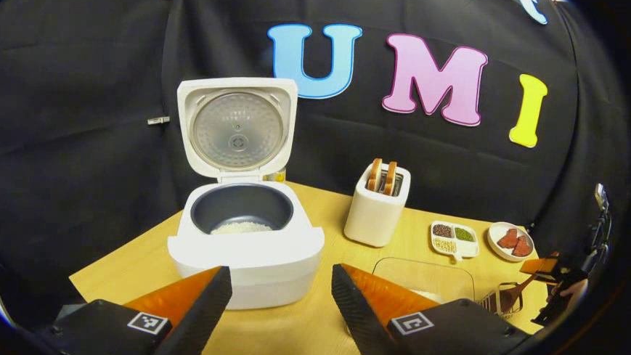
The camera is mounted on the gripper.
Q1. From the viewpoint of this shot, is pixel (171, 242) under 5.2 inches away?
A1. No.

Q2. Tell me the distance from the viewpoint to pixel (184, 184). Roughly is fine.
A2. 38 inches.

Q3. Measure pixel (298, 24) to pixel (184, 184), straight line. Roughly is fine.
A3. 36 inches.

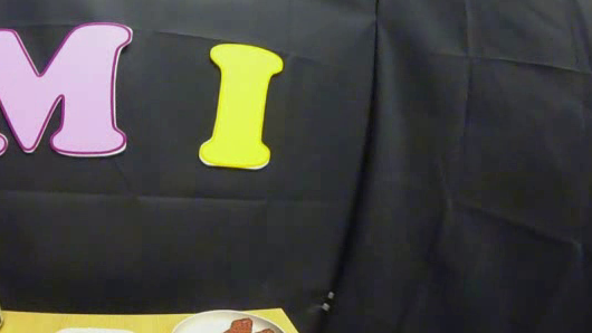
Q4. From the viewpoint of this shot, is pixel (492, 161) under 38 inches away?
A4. Yes.

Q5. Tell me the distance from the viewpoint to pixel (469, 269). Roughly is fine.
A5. 28 inches.

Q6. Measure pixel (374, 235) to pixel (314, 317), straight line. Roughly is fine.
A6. 12 inches.

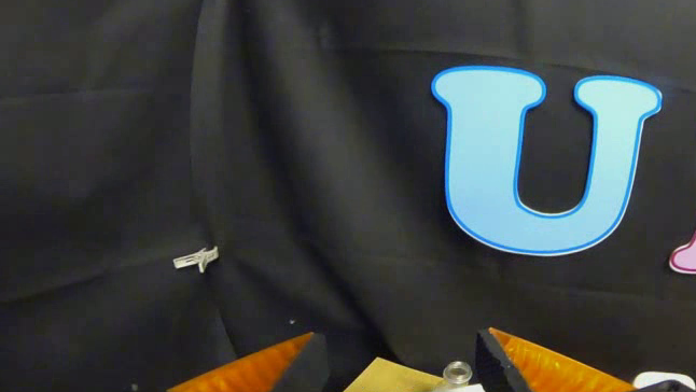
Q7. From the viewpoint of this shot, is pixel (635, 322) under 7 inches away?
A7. No.

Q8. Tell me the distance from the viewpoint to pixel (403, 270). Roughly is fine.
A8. 23 inches.

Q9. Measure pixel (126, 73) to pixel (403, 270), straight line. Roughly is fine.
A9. 26 inches.

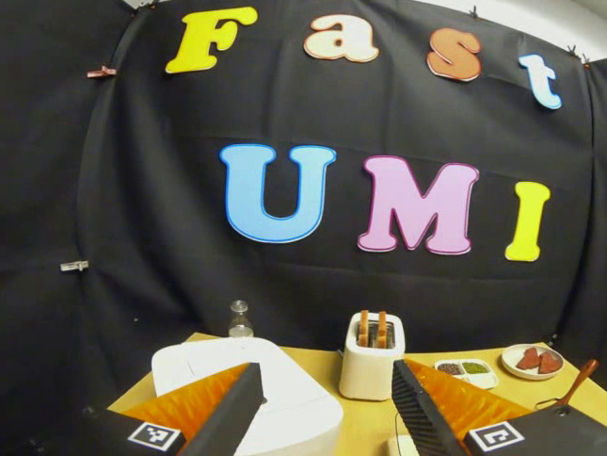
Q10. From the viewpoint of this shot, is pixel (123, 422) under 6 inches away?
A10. Yes.

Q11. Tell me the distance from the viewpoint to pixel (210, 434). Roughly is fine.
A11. 3 inches.

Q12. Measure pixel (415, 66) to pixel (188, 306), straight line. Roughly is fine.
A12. 43 inches.

